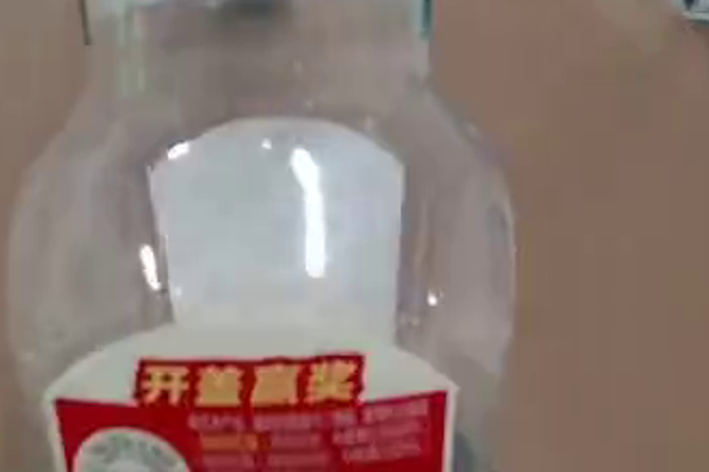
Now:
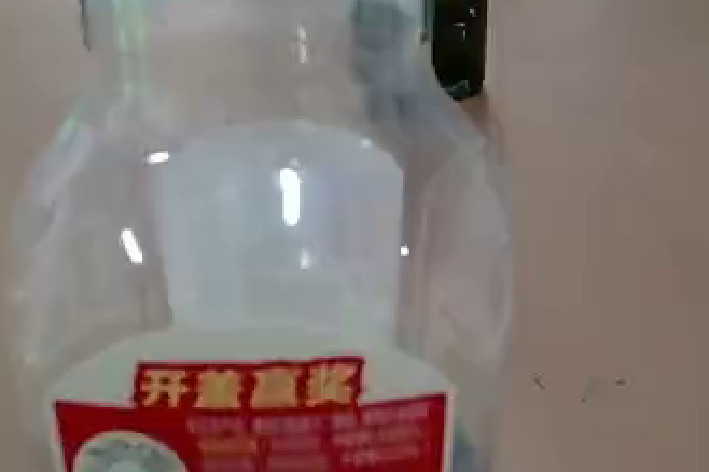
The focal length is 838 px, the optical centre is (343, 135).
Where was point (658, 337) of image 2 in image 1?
hidden
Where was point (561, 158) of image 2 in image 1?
hidden
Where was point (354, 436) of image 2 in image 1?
moved
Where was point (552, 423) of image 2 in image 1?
hidden
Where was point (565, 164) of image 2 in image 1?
hidden
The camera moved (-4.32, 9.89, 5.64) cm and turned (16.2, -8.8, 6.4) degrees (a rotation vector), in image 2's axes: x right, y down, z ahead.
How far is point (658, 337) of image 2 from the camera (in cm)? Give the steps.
In image 1: hidden, so can't triangulate
Depth ≈ 31.9 cm
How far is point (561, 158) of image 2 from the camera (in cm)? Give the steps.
In image 1: hidden, so can't triangulate
Depth ≈ 48.1 cm
